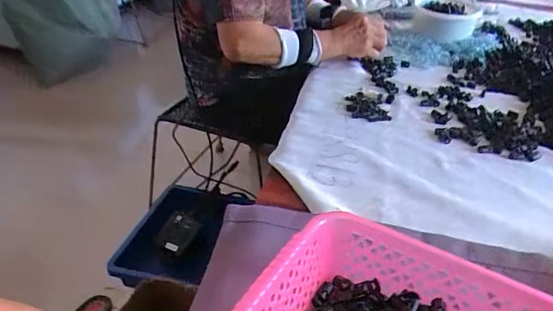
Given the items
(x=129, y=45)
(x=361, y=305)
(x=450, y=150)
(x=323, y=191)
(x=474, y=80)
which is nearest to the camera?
(x=361, y=305)

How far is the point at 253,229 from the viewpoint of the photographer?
0.517m

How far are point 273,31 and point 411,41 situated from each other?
371 millimetres

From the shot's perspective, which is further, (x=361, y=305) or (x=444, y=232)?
(x=444, y=232)

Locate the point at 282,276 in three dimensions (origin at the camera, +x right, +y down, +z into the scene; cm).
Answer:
(0.6, 10.6, 37.8)

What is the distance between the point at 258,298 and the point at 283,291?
0.032 meters

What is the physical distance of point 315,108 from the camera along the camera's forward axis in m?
0.739

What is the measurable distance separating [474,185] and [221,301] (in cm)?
37.5

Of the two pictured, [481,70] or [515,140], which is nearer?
[515,140]

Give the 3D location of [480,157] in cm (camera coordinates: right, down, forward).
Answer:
(31.6, 0.2, 64.4)

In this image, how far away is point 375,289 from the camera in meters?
0.424

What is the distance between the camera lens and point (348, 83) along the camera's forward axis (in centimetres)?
82.7

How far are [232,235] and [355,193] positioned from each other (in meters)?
0.176

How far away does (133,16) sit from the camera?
2105mm

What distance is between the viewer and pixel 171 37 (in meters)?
2.154

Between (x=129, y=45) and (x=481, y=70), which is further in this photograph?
(x=129, y=45)

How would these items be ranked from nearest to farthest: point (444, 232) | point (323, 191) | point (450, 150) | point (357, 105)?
point (444, 232) < point (323, 191) < point (450, 150) < point (357, 105)

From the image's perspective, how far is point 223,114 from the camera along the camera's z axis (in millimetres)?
1041

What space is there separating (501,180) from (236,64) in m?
0.519

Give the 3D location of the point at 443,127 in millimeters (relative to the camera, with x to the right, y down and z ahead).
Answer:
(282, -48, 706)

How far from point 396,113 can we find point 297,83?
0.867ft

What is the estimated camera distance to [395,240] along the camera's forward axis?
408 millimetres

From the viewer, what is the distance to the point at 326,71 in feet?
2.862
